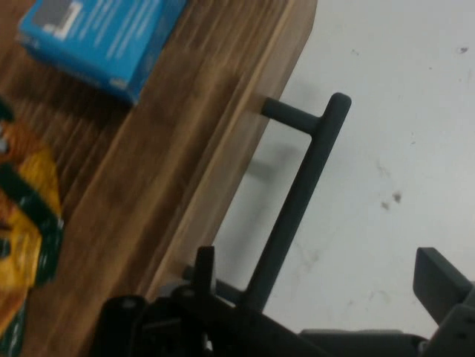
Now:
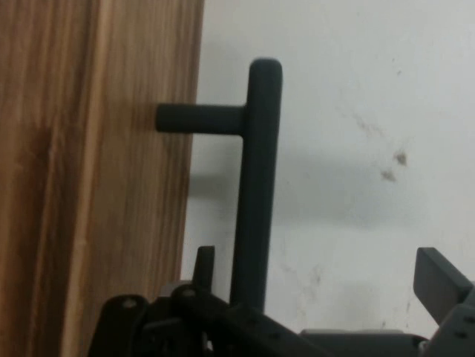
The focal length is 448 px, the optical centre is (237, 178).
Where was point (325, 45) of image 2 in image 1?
[371, 109]
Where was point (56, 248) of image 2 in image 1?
[217, 139]
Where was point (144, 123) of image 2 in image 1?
[260, 102]
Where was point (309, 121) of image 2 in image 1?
[344, 152]
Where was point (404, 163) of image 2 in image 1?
[398, 201]
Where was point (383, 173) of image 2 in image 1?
[382, 203]
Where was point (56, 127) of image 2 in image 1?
[242, 77]
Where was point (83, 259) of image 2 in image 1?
[222, 154]
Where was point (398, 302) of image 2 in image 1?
[366, 291]
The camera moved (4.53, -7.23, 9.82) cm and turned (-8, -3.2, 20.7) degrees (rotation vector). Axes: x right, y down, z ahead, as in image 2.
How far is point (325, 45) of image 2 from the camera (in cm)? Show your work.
Same point in image 1: (371, 109)
Lens distortion: small
With the camera's turn undone = (371, 109) rotated by (8, 3.2, -20.7) degrees = (357, -8)
Shift in y = -8 - 45 = -53 px
Pixels from centre = -8 - 178 = -186 px
Depth = (focal length * move down - pixels from centre * move ahead) / shift = (448 * (-7.23) - (-186) * 9.82) / (-53) = (-3239.04 - (-1826.52)) / (-53) = -1412.52 / (-53) = 26.7 cm
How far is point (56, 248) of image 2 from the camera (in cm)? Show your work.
Same point in image 1: (217, 139)
Lens distortion: small
With the camera's turn undone = (217, 139) rotated by (8, 3.2, -20.7) degrees = (217, 82)
Shift in y = 82 - 248 = -166 px
Pixels from centre = 82 - 178 = -96 px
Depth = (focal length * move down - pixels from centre * move ahead) / shift = (448 * (-7.23) - (-96) * 9.82) / (-166) = (-3239.04 - (-942.72)) / (-166) = -2296.32 / (-166) = 13.8 cm
